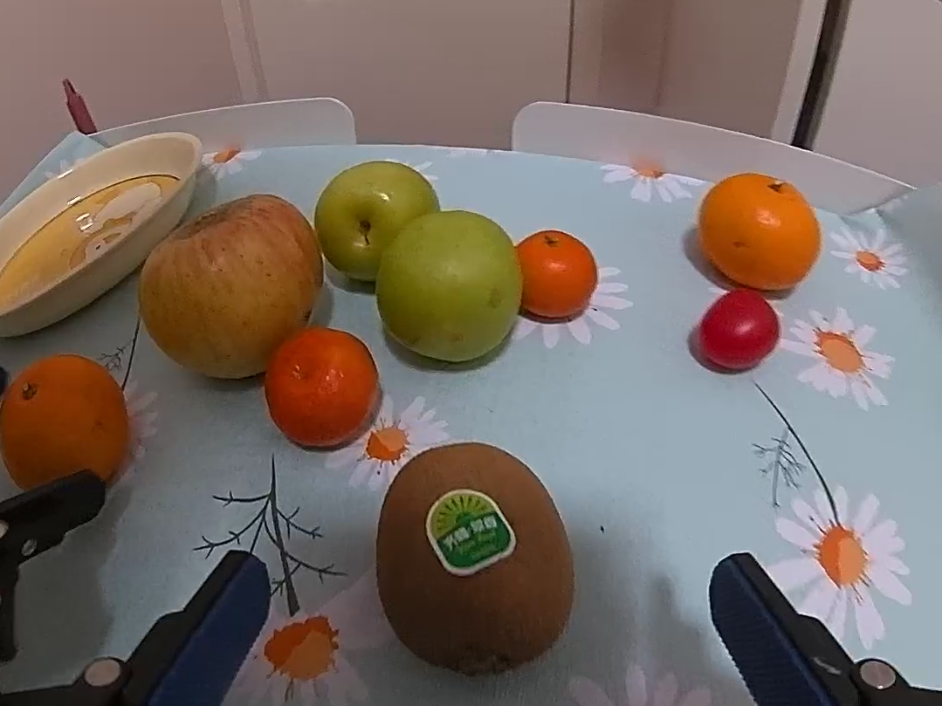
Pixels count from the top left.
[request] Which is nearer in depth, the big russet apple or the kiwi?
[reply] the kiwi
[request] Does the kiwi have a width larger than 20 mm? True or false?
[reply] true
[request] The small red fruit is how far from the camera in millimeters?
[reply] 184 mm
